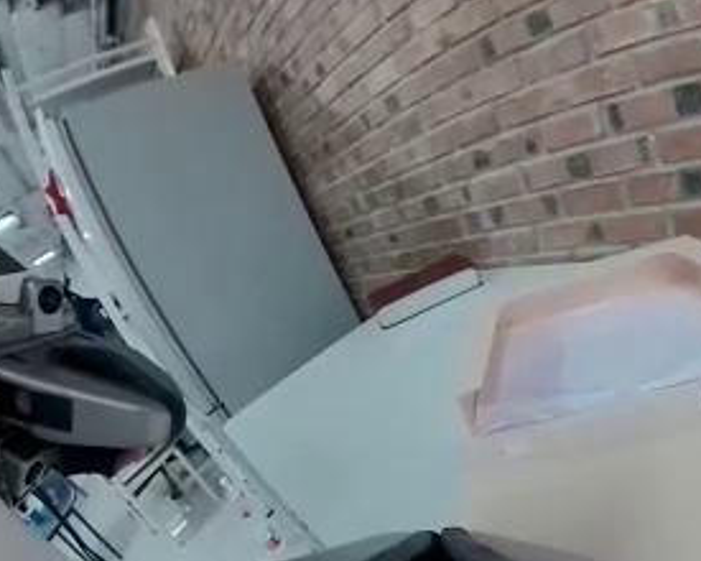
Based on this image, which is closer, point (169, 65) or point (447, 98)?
point (447, 98)

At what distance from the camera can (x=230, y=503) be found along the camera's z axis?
1726 mm

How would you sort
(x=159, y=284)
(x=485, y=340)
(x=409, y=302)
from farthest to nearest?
(x=159, y=284)
(x=409, y=302)
(x=485, y=340)

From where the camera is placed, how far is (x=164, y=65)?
149.7 centimetres

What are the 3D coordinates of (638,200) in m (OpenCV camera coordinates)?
(0.448, -0.146, 0.512)

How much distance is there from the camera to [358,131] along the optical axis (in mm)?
977

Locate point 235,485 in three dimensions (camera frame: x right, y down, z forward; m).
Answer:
(-0.465, 0.758, 1.358)

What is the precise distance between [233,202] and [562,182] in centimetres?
84.8

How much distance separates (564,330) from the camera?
44.0 centimetres

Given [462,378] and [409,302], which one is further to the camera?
[409,302]

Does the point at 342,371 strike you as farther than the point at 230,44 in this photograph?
No

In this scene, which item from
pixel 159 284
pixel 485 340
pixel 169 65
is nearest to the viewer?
pixel 485 340

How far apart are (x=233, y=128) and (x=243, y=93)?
122 mm

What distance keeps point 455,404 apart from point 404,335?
11.07 inches

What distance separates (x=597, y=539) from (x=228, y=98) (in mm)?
1275

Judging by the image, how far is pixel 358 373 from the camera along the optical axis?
2.091 ft

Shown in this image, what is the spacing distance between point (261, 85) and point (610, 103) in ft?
3.444

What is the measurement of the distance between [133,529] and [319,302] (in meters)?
1.952

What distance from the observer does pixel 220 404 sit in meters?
1.009

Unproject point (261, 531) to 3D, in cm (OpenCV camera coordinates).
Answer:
(-39.7, 97.5, 136.4)

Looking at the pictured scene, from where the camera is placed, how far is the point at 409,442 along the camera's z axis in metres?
0.401

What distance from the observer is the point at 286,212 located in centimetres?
118.8

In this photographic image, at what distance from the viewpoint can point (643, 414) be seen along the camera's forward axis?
0.258m
